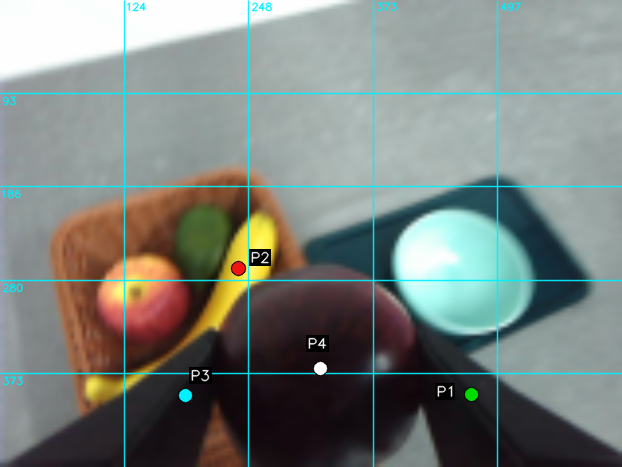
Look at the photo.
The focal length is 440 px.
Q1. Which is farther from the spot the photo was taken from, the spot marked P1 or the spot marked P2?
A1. spot marked P2

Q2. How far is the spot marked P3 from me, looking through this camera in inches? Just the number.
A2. 3.7

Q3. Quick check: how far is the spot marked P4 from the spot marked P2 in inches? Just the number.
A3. 11.4

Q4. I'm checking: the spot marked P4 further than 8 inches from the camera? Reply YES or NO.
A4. NO.

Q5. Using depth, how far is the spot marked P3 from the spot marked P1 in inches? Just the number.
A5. 2.3

